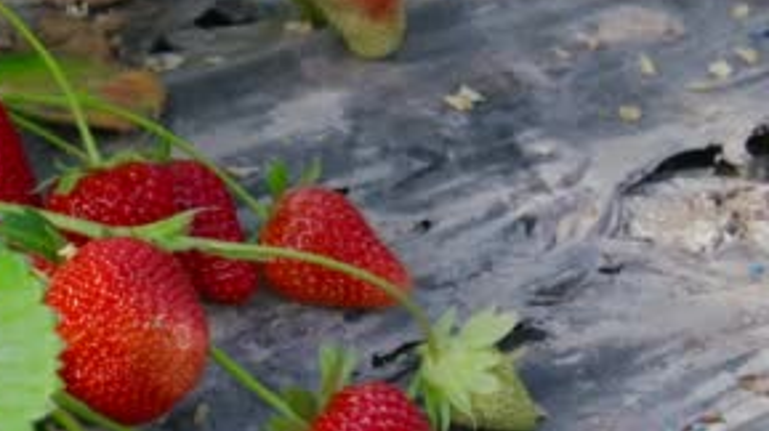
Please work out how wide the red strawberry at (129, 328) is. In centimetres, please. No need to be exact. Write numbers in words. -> three centimetres
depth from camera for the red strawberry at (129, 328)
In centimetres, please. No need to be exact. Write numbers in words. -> seventy-five centimetres
